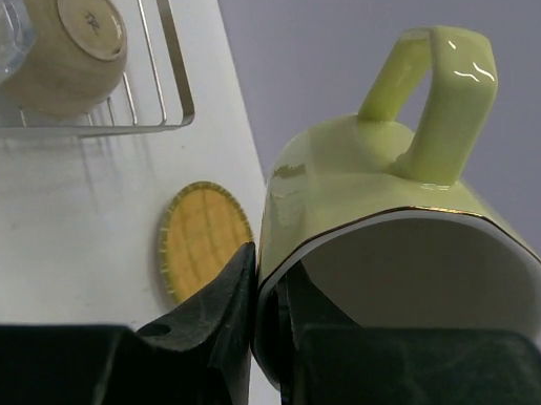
Q: How much is the distance from the yellow woven-pattern plate at <203, 237> to the surface at <421, 322>?
A: about 38.7 centimeters
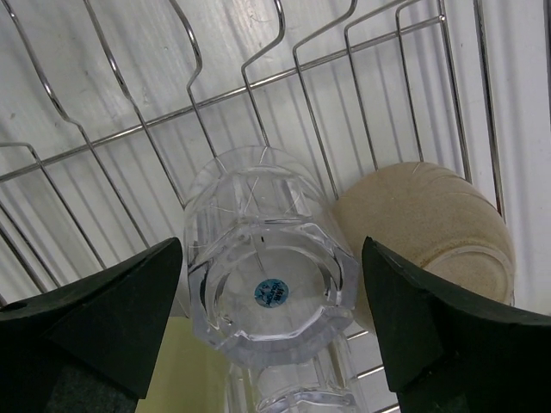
Q: How much is the distance from the cup at <269, 259> to the surface at <34, 197>?
A: about 17.8 centimeters
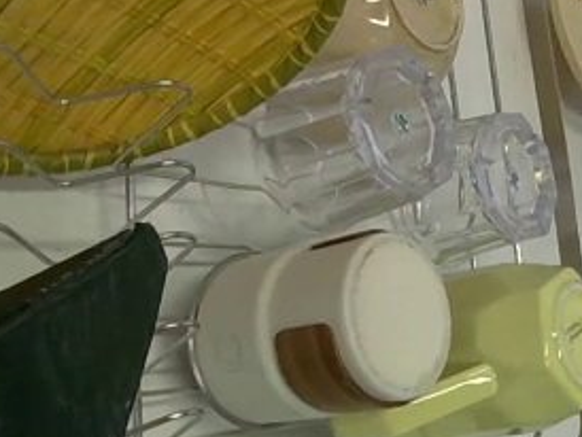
Q: How much is the distance from the pale green mug at <538, 338> to the surface at <508, 158>?
A: about 9.4 centimeters
